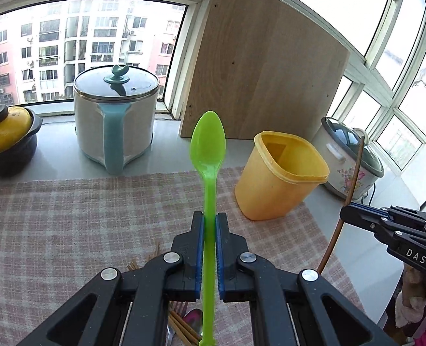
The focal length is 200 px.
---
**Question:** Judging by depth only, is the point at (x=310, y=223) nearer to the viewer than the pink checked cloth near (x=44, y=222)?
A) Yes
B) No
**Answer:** B

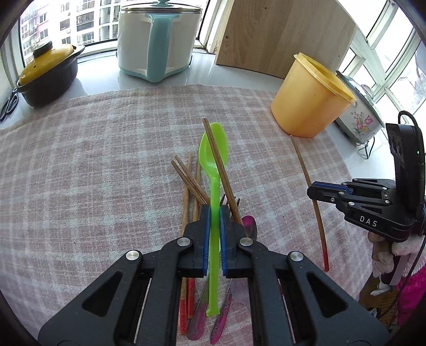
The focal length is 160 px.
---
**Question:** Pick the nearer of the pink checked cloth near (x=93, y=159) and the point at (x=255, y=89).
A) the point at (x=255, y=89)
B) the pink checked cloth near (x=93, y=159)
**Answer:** B

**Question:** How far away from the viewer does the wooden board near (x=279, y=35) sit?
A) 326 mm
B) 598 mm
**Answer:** A

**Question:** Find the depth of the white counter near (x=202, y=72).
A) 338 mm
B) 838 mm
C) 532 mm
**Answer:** A

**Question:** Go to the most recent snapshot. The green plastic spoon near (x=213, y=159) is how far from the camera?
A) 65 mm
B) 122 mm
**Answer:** B

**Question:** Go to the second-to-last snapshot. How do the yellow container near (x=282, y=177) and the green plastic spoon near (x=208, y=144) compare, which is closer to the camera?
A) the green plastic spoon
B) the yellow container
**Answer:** A

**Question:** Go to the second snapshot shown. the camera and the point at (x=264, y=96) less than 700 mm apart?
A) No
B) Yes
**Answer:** B

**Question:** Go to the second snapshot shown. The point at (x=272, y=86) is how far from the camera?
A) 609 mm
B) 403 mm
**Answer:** B

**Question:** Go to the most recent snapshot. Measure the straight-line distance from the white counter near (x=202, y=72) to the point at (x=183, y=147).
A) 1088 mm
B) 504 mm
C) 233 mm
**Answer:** C

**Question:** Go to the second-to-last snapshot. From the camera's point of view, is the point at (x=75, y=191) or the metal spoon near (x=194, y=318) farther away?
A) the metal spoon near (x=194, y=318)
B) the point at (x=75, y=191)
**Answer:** B

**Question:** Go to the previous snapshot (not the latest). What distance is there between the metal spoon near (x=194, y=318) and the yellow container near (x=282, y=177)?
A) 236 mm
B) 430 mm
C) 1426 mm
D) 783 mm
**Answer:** A

